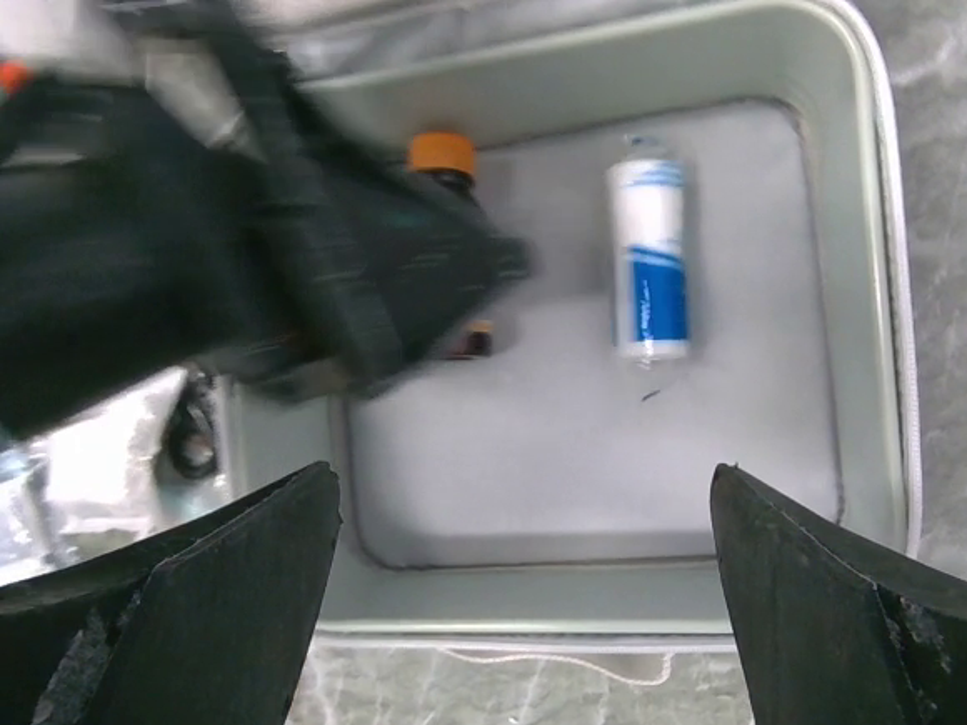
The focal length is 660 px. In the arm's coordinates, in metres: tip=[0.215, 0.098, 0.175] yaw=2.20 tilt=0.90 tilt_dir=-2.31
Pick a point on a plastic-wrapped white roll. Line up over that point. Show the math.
Plastic-wrapped white roll: pixel (646, 182)
Spot straight below the gripper: (625, 436)
Gap right in the picture ~ 0.011 m
Gap up in the picture ~ 0.114 m
Picture right, in the arm's axes = (cos(yaw), sin(yaw)) = (cos(2.20), sin(2.20)) = (-0.589, 0.808)
Picture up, in the arm's axes = (-sin(yaw), cos(yaw)) = (-0.808, -0.589)
Move = gap right * picture right + gap up * picture up = 0.011 * (-0.589, 0.808) + 0.114 * (-0.808, -0.589) = (-0.099, -0.058) m
New position = tip + move = (0.215, 0.098) + (-0.099, -0.058) = (0.116, 0.040) m
Distance to move = sqrt((-0.099)**2 + (-0.058)**2) = 0.115 m
Lined up before the move (within 0.02 m)? 0.115 >= 0.02, so no
